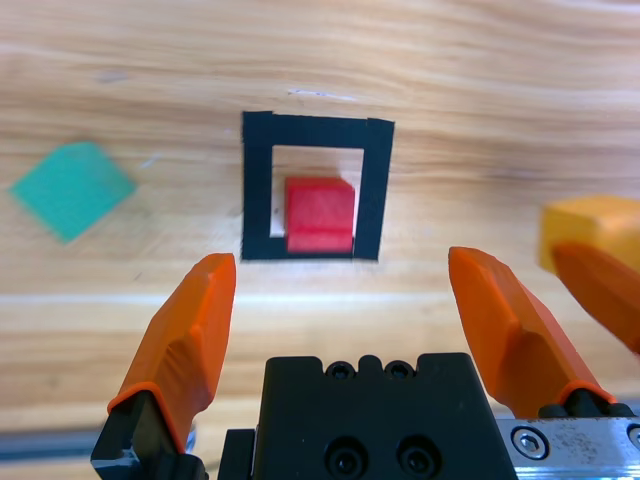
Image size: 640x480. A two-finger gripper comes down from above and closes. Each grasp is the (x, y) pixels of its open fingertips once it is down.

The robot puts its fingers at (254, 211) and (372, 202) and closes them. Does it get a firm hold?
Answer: Yes

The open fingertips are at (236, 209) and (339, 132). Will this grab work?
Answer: No

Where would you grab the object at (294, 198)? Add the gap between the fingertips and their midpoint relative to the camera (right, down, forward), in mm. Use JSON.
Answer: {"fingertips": [[268, 209], [359, 207]], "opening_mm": 63, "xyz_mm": [-3, -24, 268]}

